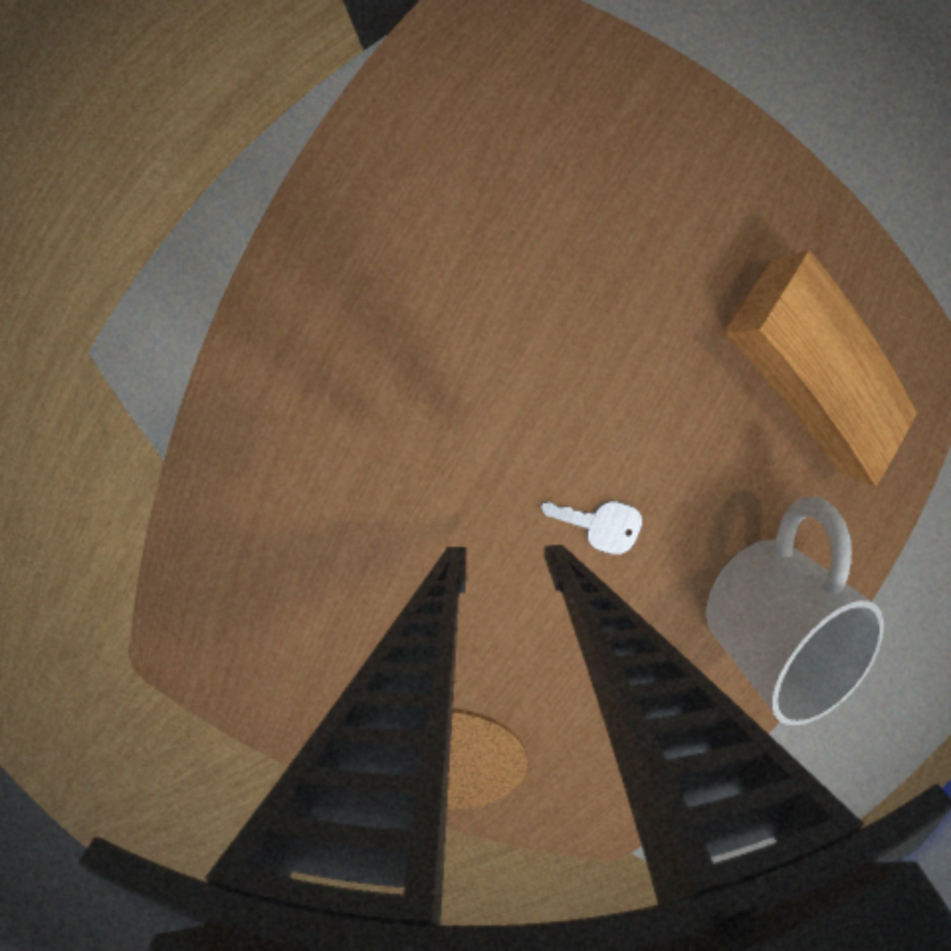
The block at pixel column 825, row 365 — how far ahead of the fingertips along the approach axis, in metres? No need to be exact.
Roughly 0.03 m

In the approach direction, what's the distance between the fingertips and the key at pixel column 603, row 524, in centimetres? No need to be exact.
Roughly 6 cm

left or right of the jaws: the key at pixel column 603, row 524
Right

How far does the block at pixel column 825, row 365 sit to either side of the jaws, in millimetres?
Right 150 mm

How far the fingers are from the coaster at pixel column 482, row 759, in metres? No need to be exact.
Roughly 0.18 m

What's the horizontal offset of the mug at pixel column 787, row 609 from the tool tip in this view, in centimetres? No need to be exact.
Right 13 cm

